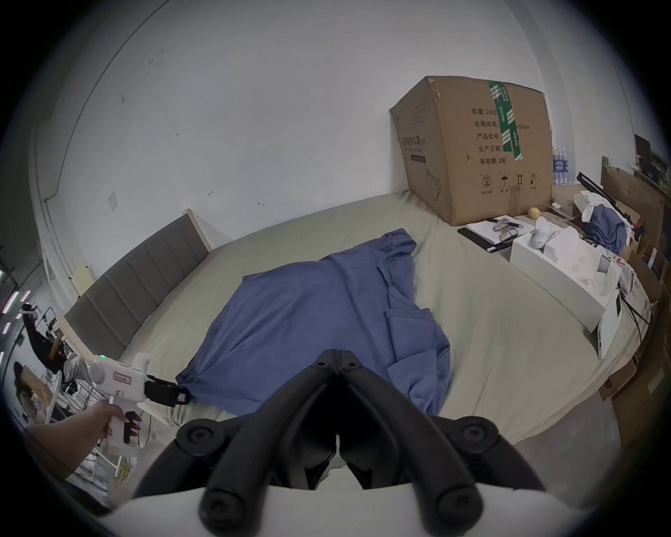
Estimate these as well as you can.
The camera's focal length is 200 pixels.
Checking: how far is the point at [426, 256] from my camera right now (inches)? approx. 19.5 in
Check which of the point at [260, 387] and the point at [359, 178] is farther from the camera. the point at [359, 178]
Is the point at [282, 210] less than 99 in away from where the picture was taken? yep
